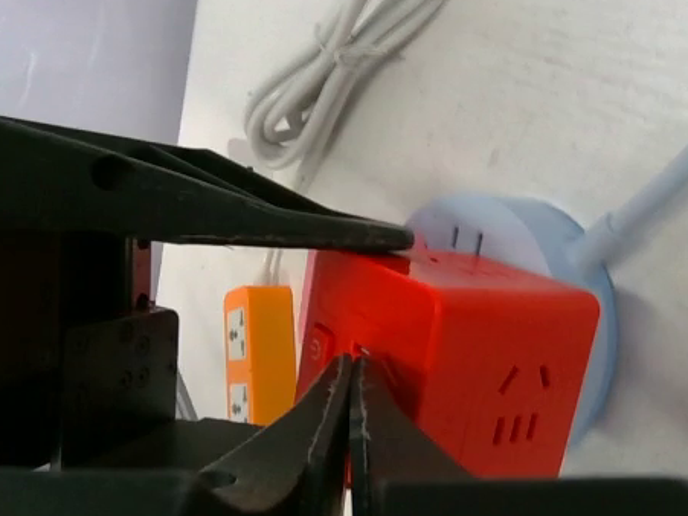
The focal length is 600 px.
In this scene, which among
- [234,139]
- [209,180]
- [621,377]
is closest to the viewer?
[209,180]

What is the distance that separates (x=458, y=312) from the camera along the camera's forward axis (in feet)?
0.434

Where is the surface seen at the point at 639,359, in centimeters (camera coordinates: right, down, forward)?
(9.2, 3.1, 17.8)

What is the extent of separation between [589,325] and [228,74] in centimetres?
44.6

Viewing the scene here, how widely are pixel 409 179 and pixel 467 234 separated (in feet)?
0.294

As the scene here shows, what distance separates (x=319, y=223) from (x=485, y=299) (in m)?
0.046

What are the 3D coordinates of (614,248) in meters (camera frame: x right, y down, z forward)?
(0.086, -0.003, 0.186)

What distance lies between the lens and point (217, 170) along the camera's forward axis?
0.626 feet

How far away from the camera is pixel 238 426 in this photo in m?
0.193

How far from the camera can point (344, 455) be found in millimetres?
83

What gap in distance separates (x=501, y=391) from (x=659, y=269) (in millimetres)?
70

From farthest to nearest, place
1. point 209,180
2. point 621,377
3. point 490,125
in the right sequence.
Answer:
point 490,125, point 621,377, point 209,180

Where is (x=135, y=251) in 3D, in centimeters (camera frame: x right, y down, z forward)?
(-6.5, -0.2, 19.1)

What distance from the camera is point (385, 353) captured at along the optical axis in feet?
0.474

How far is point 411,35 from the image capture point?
294 mm

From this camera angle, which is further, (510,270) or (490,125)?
(490,125)

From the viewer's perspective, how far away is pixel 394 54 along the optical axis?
1.006ft

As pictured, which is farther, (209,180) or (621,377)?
(621,377)

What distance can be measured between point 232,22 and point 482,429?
1.544ft

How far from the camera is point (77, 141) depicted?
0.130m

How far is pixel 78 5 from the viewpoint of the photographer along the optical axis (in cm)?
63.2

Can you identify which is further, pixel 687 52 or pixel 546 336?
pixel 687 52

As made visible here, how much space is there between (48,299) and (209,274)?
406 millimetres
